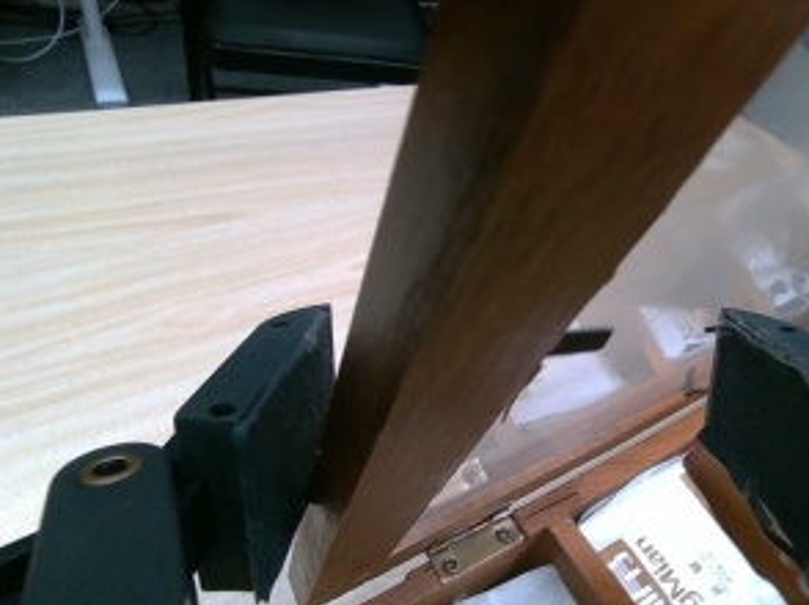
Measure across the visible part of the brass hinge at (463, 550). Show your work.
True size: about 2.3 cm
Edges: (433, 567), (515, 523)
Apparent size = sqrt((515 - 433)^2 + (567 - 523)^2) = 93 px
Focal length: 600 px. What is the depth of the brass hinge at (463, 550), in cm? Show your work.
Distance = focal length * true size / apparent size = 600 * 2.3 / 93 = 14.8 cm
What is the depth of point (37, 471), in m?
0.18
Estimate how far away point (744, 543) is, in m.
0.17
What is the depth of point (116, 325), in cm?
22.8
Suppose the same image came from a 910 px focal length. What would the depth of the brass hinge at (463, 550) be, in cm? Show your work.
Distance = focal length * true size / apparent size = 910 * 2.3 / 93 = 22.5 cm
